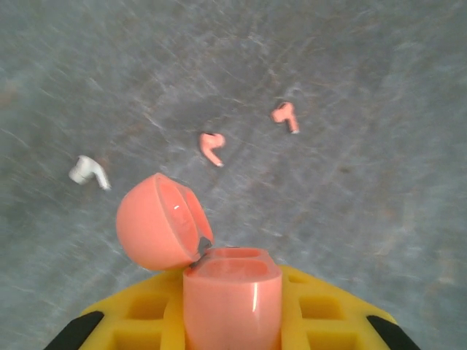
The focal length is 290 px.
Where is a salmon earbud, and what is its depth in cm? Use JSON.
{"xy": [209, 141], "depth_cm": 26.0}
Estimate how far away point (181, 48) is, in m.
0.29
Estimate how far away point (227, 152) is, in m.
0.28
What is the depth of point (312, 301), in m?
0.07
